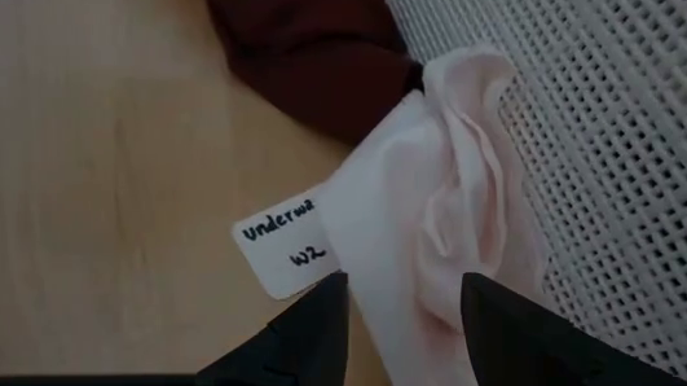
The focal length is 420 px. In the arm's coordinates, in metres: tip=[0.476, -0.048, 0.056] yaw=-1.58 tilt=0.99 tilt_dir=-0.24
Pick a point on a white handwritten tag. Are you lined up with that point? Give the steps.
White handwritten tag: at (282, 248)
Spot straight below the gripper: (343, 348)
Gap right in the image ≈ -0.026 m
Gap up in the image ≈ 0.036 m
Image right, in the arm's axes = (cos(yaw), sin(yaw)) = (cos(-1.58), sin(-1.58)) = (-0.009, -1.000)
Image up, in the arm's axes = (-sin(yaw), cos(yaw)) = (1.000, -0.009)
Move = gap right × image right + gap up × image up = -0.026 × (-0.009, -1.000) + 0.036 × (1.000, -0.009) = (0.036, 0.026) m
Goal = tip + move = (0.476, -0.048) + (0.036, 0.026) = (0.512, -0.022) m
Distance to move = √(0.036² + 0.026²) = 0.044 m
Lined up (within 0.02 m)? 0.044 ≥ 0.02, so no
